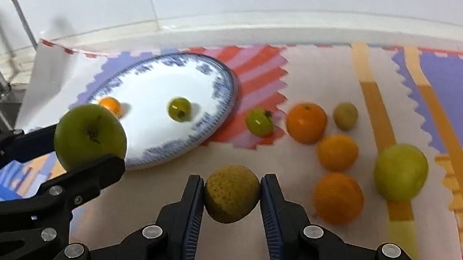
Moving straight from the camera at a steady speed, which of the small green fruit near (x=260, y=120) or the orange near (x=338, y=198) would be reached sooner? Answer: The orange
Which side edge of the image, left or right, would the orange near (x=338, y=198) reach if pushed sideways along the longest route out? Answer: Left
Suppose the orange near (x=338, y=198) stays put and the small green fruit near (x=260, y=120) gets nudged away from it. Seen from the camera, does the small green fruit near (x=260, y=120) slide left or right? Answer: Left
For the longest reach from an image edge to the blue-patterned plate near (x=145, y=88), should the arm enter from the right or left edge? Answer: Right
